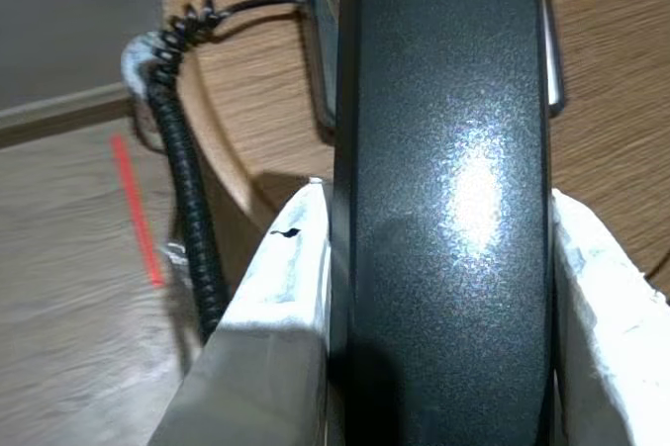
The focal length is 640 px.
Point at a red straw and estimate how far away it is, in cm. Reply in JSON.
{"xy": [117, 141], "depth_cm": 94.9}
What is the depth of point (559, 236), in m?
0.102
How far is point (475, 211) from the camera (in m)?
0.103
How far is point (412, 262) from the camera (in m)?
0.101
